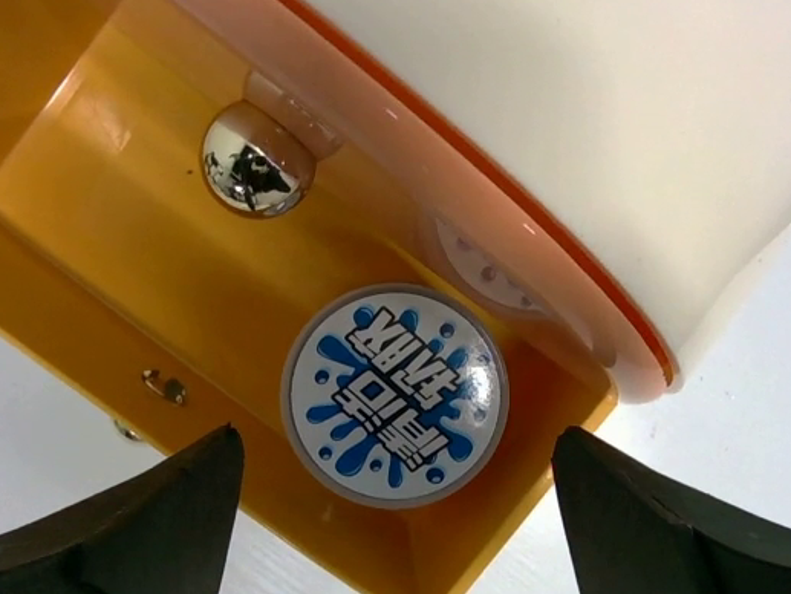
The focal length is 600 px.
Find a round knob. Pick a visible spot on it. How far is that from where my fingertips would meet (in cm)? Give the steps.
Where the fingertips would meet: pixel (397, 441), depth ≈ 14.9 cm
Round knob: pixel (260, 170), depth ≈ 11.5 cm
Forward = object depth - fingertip depth = 11.5 - 14.9 = -3.4 cm
Right of the fingertips ≈ -2.6 cm
Down from the fingertips ≈ -5.6 cm
Distance = √(forward² + right² + down²) = √((-3.4)² + (-2.6)² + (-5.6)²) = 7.0 cm
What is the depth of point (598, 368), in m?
0.144
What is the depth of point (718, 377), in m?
0.344
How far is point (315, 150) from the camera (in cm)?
11.7
